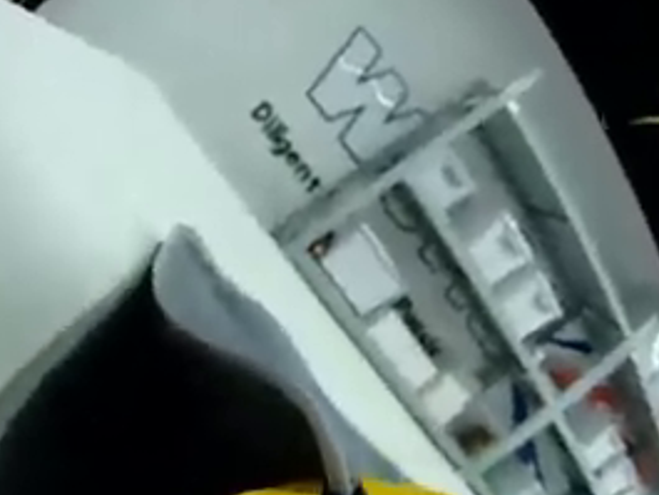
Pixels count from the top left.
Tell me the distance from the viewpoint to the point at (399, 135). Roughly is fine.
About 2.73 metres from the camera.
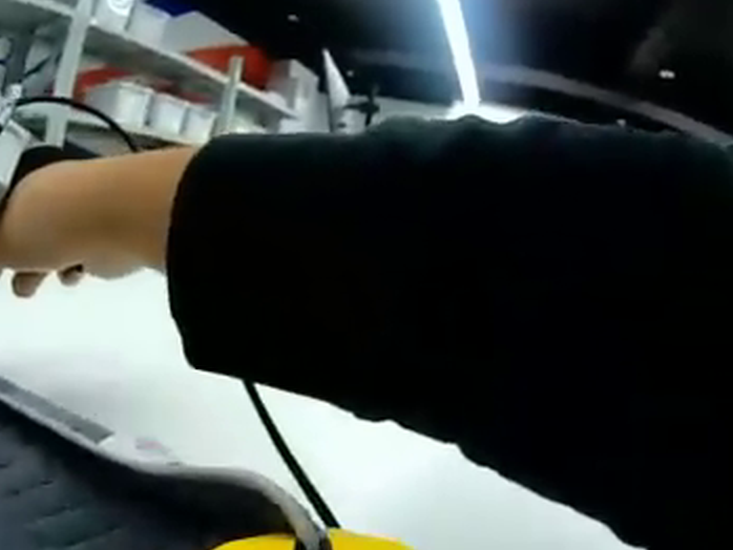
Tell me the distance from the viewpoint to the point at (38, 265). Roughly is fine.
About 0.17 metres from the camera.
